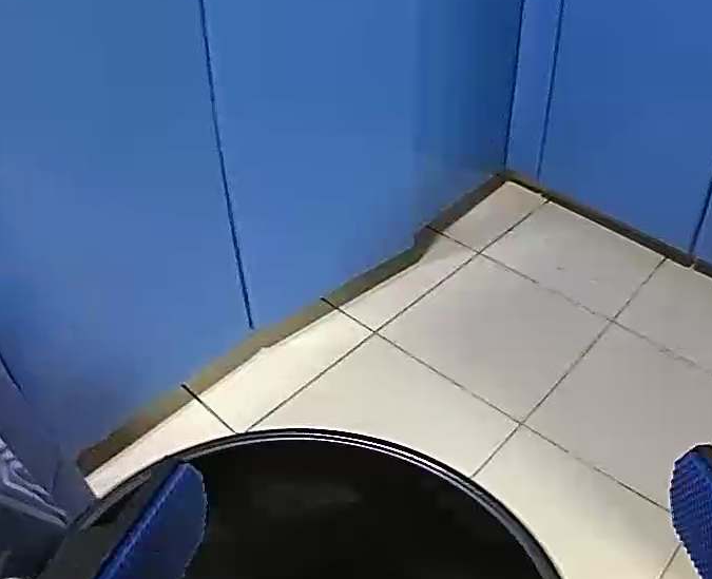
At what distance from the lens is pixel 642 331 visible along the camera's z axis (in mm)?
1059

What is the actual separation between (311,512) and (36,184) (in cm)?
51.8

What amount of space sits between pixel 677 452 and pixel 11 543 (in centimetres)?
89.9

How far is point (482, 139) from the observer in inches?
49.73

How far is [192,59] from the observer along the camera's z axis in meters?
0.71

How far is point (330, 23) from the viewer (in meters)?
0.83

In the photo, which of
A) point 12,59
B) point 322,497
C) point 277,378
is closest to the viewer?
point 322,497

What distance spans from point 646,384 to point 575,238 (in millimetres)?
399

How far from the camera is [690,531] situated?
0.10 metres

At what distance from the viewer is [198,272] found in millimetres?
885

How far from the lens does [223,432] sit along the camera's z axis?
934 millimetres

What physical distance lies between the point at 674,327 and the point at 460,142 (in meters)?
0.53

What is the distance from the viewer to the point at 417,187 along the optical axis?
1164mm

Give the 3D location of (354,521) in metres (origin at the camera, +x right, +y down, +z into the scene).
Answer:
(-0.002, 0.115, 0.309)

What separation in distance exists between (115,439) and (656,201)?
1054mm

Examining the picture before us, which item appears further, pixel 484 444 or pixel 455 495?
pixel 484 444

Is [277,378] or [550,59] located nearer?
[277,378]

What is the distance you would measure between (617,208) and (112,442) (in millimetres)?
1036

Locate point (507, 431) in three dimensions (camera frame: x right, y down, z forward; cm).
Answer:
(22.0, 21.0, 91.6)

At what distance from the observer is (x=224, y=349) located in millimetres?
992

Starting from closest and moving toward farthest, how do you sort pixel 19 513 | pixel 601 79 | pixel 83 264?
pixel 19 513
pixel 83 264
pixel 601 79

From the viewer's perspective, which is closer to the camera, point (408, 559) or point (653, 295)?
point (408, 559)

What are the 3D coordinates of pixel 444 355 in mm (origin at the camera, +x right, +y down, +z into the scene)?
(142, 108, 1037)
